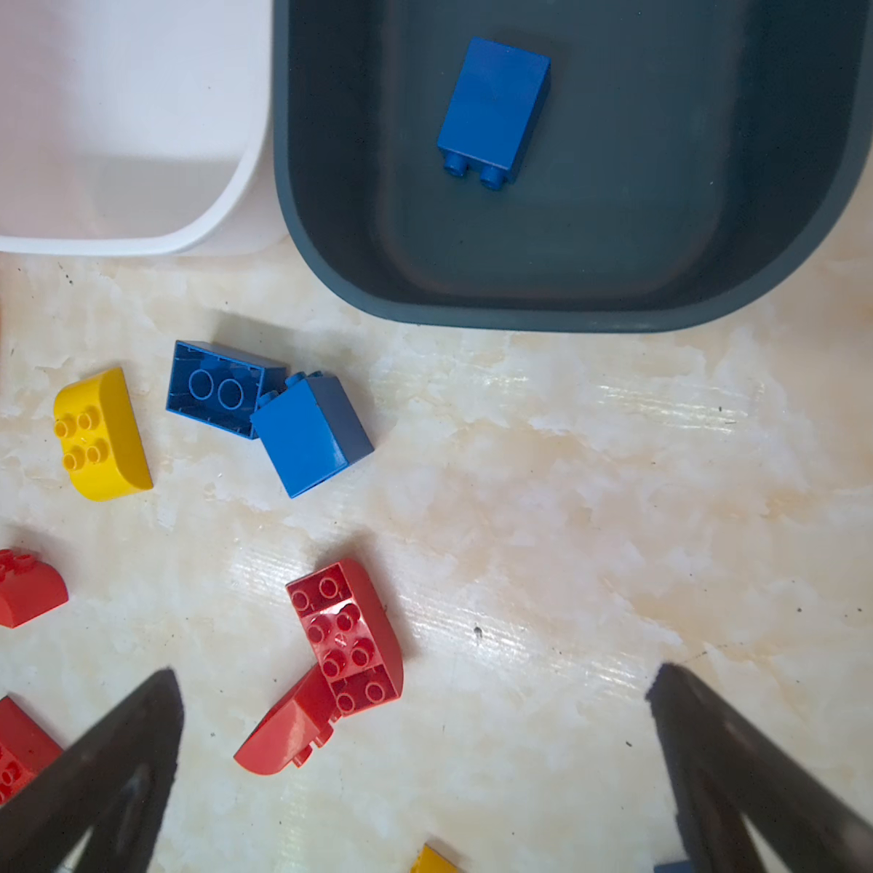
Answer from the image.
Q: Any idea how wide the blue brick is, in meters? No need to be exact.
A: around 0.03 m
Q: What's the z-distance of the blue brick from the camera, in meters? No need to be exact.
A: around 0.18 m
